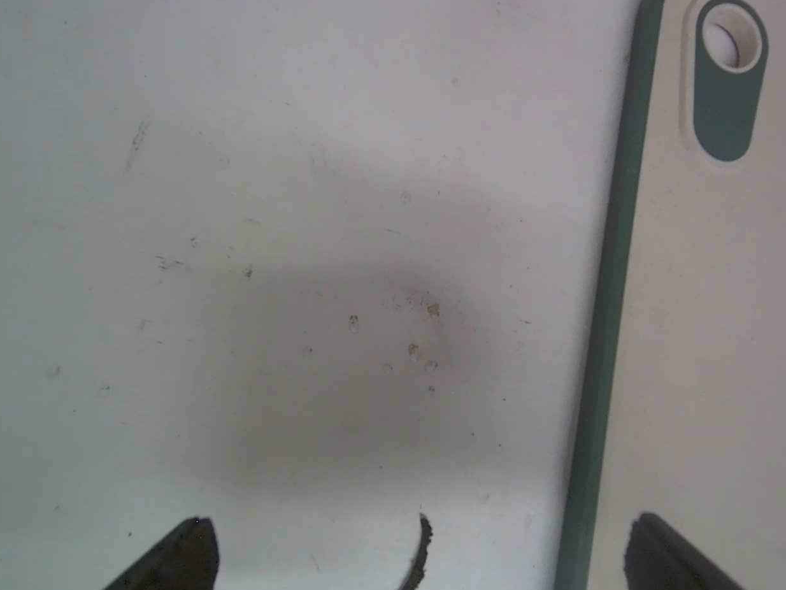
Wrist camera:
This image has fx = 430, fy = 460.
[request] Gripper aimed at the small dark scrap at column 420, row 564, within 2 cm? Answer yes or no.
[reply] No
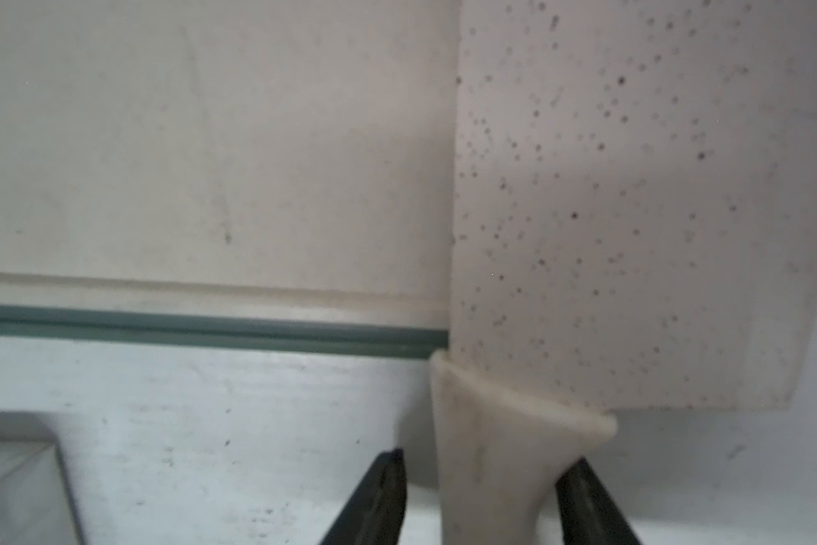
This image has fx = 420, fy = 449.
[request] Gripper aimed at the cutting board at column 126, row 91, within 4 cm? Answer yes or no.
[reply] No
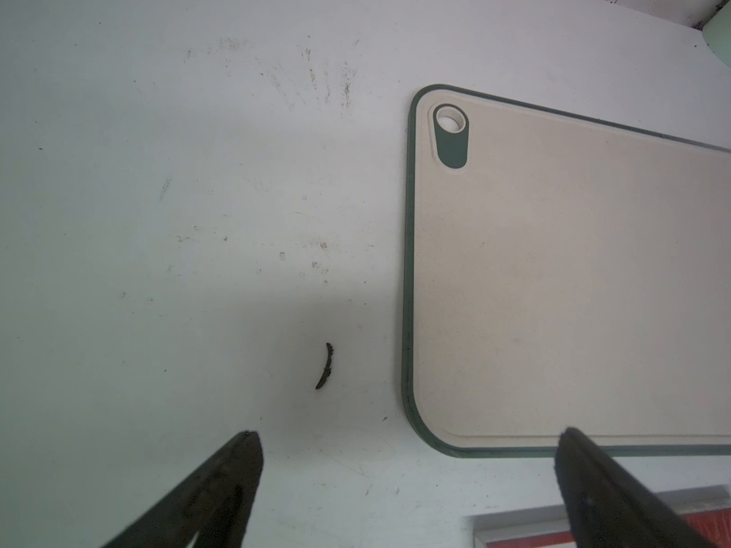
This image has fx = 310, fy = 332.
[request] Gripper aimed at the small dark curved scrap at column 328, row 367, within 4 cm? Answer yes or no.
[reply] No
